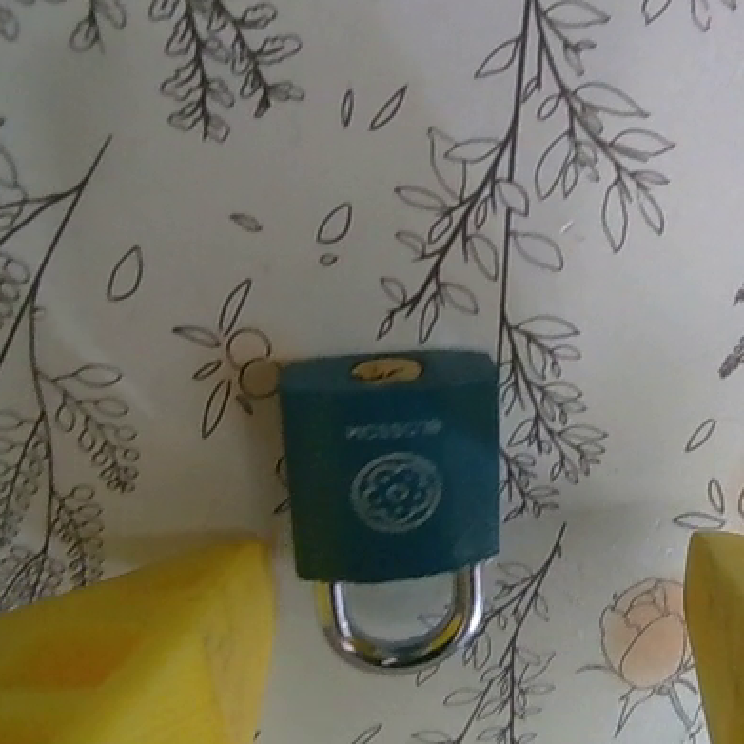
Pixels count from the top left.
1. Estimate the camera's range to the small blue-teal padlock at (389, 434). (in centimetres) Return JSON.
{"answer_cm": 8.1}
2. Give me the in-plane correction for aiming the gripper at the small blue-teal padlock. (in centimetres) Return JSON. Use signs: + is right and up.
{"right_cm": -1.0, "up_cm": 2.3}
